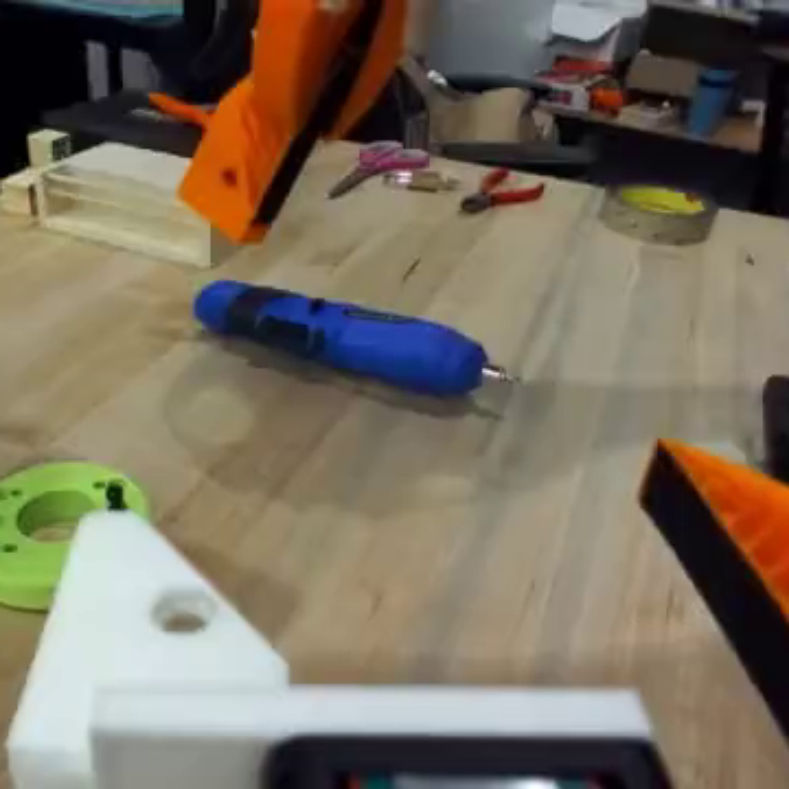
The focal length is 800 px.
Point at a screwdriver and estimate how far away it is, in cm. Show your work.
Position in the image: (345, 338)
Edge pixels: (200, 293), (505, 381)
Apparent size = sqrt((505 - 200)^2 + (381 - 293)^2) = 317 px
True size ≈ 22.1 cm
Distance = focal length * true size / apparent size = 800 * 22.1 / 317 = 55.8 cm
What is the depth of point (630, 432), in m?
0.502
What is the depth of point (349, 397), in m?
0.518
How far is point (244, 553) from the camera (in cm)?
39.7
